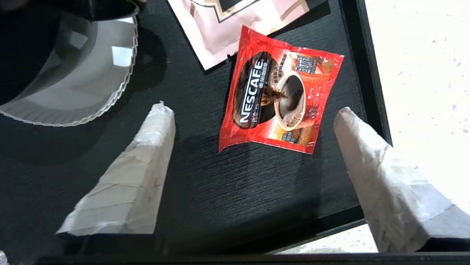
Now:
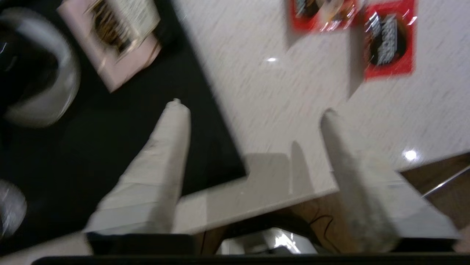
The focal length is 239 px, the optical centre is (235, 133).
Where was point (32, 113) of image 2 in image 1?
[49, 106]
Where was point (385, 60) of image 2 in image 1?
out of view
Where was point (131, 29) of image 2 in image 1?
out of view
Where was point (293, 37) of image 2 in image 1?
out of view
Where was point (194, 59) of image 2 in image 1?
[350, 31]
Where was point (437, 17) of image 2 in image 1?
out of view
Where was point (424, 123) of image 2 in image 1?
out of view
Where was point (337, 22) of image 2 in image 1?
out of view
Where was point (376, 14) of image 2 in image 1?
out of view
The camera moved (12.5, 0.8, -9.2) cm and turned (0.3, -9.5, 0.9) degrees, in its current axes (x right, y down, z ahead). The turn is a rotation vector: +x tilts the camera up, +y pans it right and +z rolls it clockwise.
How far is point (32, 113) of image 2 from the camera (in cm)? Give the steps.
Same point in image 1: (49, 106)
Lens distortion: small
Corrected for the turn = (49, 106) rotated by (-0.3, 9.5, -0.9) degrees = (106, 112)
Parallax in x = 106 − 32 = 74 px
Pixels from centre = 106 − 235 = -129 px
Depth = (focal length × move right − pixels from centre × move ahead) ÷ parallax = (239 × 12.5 − (-129) × (-9.2)) ÷ 74 = (2987.5 − 1186.8) ÷ 74 = 1800.7 ÷ 74 = 24.3 cm
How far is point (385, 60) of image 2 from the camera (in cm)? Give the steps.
Same point in image 1: out of view, so can't triangulate
Depth ≈ 19.5 cm
